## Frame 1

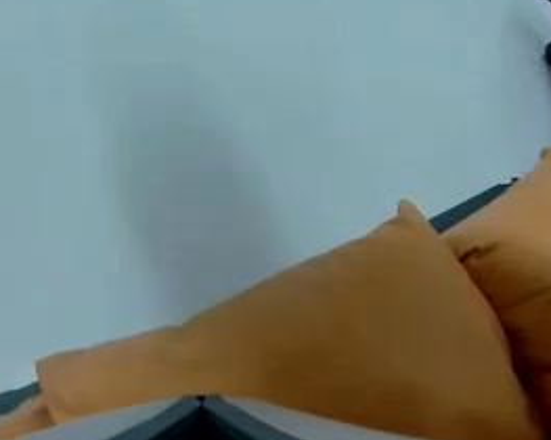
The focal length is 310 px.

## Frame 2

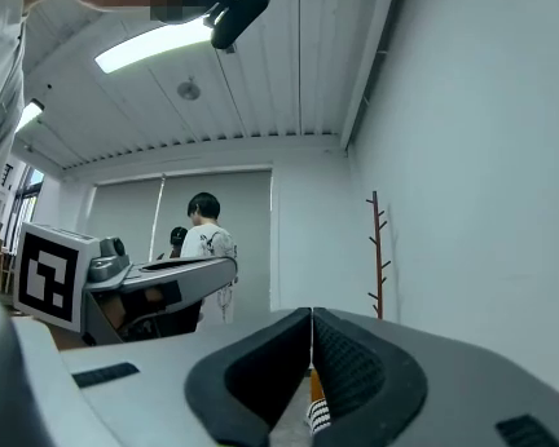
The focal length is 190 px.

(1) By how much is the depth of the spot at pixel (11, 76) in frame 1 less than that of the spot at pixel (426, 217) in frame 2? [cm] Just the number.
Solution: 57.4
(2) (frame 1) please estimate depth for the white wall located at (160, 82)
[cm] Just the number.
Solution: 47.0
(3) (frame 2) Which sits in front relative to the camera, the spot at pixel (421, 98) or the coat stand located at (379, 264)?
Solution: spot at pixel (421, 98)
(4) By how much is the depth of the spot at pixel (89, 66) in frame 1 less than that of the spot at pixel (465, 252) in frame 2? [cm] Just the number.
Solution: 21.9
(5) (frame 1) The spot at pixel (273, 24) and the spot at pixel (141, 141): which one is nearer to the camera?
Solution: spot at pixel (141, 141)
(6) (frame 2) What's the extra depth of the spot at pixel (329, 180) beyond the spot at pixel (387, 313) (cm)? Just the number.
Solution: 92.9
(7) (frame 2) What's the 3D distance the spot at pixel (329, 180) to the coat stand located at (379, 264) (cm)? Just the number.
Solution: 138.2
